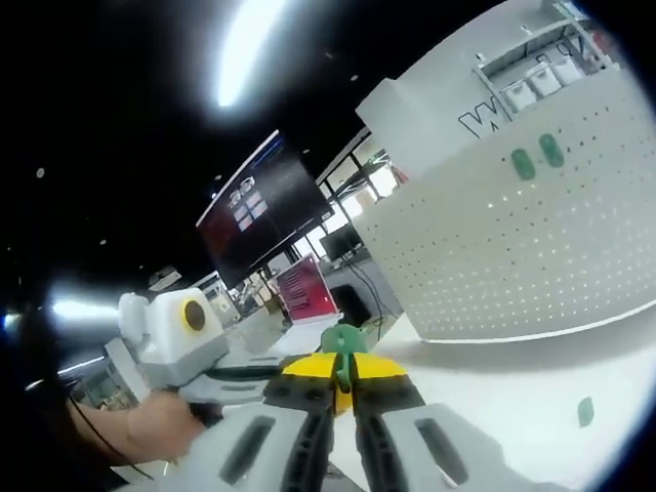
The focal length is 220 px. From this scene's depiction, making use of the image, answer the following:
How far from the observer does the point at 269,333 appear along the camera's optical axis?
3.92 m

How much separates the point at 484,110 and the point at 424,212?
260.3 cm

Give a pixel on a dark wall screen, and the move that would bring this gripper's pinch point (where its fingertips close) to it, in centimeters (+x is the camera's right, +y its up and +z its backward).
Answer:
(261, 210), offset (-28.6, 19.8, -58.3)

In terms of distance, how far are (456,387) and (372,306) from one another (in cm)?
250.4

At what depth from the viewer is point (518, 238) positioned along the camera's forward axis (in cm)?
24.5

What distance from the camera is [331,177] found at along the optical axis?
4814 mm

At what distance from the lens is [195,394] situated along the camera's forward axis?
95mm

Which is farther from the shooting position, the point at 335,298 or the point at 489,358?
the point at 335,298

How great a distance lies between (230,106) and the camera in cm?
159.8

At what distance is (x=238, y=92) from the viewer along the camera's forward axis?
4.531 ft

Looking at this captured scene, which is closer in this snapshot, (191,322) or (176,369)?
(176,369)

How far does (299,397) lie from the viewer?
60 mm

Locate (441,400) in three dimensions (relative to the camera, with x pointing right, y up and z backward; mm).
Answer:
(191, -283, -309)

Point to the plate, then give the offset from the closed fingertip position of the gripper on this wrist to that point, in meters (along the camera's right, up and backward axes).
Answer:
[513,256], offset (0.260, 0.047, -0.136)

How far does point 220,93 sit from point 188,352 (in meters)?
2.06

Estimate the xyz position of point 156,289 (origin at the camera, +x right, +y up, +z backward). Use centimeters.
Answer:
(-440.2, -90.6, -370.7)

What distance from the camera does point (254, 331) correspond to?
12.443ft

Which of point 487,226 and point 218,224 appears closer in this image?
point 487,226

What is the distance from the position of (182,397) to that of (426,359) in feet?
1.65
